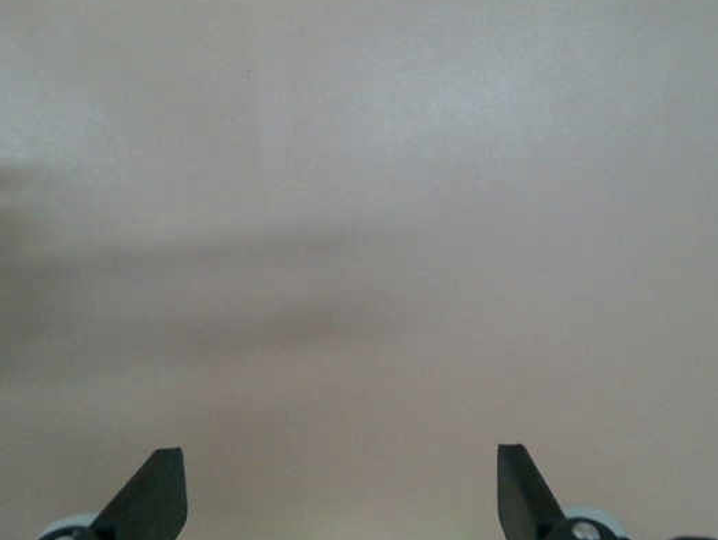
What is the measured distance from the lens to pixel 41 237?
25.64 inches

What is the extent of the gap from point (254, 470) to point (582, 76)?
2.086 feet

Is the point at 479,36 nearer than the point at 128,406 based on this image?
Yes

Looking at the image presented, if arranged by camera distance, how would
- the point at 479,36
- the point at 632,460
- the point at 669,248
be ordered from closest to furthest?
the point at 479,36, the point at 669,248, the point at 632,460

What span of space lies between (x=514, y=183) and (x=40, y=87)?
0.559m

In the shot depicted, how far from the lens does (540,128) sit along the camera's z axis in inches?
23.75

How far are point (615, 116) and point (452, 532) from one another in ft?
1.886

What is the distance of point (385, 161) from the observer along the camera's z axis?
0.619m

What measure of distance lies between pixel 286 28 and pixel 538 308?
0.444 meters

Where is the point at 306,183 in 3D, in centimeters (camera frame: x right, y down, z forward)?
(-6.1, -10.2, 62.8)

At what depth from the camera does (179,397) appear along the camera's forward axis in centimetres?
69.2

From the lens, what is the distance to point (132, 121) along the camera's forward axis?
61.8 cm

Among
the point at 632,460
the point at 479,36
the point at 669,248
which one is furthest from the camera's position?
the point at 632,460

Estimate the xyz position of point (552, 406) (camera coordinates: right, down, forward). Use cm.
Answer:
(24.9, 17.5, 67.7)

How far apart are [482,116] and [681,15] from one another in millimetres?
245

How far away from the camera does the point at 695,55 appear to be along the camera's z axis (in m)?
0.578

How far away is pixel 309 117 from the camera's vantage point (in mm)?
610

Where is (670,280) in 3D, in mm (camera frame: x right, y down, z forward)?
(382, 14, 636)

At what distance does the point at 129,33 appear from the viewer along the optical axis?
59.6cm

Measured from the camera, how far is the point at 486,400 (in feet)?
2.227

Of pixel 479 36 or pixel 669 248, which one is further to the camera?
pixel 669 248

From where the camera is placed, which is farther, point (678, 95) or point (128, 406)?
point (128, 406)

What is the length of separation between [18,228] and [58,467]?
32.0 centimetres
